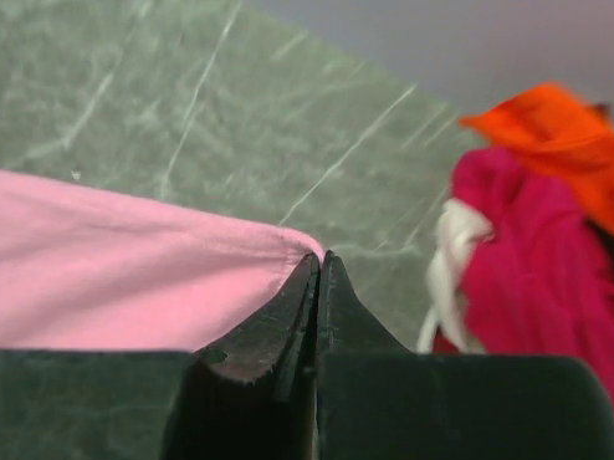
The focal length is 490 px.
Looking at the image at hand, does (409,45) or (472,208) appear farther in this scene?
(409,45)

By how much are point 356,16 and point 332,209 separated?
223mm

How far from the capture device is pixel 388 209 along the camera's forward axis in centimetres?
54.1

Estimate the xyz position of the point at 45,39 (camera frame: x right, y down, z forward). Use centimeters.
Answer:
(-29.9, -21.9, 56.6)

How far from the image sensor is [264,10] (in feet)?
1.984

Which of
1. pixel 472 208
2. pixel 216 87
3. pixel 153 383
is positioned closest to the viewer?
pixel 153 383

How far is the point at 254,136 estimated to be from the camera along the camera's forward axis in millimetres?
553

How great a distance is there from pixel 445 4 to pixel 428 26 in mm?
37

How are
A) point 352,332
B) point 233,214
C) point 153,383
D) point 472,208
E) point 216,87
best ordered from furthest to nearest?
point 216,87 > point 233,214 > point 472,208 > point 352,332 > point 153,383

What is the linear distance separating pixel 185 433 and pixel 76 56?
62.3 cm

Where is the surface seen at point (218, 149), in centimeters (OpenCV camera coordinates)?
(-9.8, -8.9, 54.4)

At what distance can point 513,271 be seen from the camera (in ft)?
1.256

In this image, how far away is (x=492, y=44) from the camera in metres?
0.485

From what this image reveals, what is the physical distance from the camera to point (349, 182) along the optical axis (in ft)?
1.794

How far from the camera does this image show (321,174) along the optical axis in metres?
0.546

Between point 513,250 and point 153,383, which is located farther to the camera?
point 513,250

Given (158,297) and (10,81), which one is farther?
(10,81)

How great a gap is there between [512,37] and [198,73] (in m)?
0.348

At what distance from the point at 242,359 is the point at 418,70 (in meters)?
0.557

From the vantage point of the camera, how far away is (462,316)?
406mm

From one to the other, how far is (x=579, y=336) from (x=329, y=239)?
258 mm

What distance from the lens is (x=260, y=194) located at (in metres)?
0.533

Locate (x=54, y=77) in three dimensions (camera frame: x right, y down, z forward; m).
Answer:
(-0.282, -0.170, 0.553)
